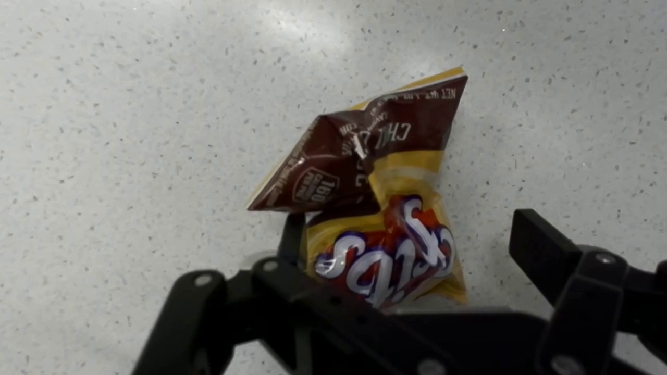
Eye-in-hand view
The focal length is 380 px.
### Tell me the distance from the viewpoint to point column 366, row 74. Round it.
22 centimeters

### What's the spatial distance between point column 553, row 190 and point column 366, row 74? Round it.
13 centimeters

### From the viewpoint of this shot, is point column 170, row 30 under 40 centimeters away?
Yes

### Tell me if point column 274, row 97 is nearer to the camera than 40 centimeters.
Yes

